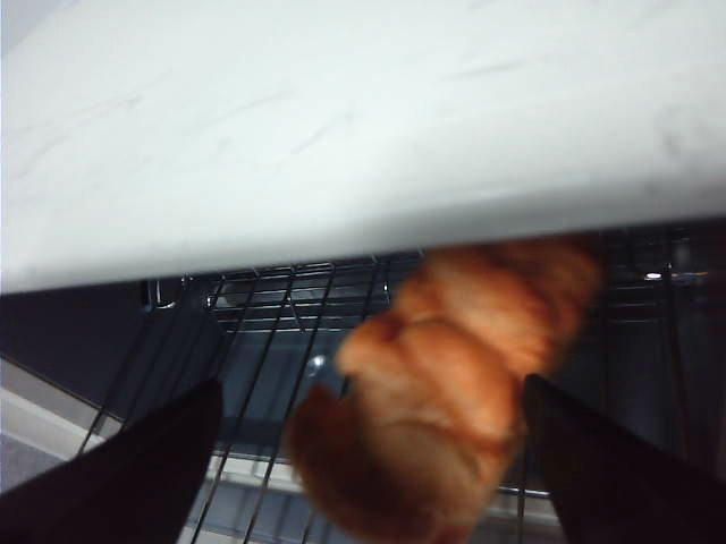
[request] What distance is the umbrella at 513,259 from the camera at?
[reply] not found
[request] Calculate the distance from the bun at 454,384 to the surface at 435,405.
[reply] roughly 0.007 m
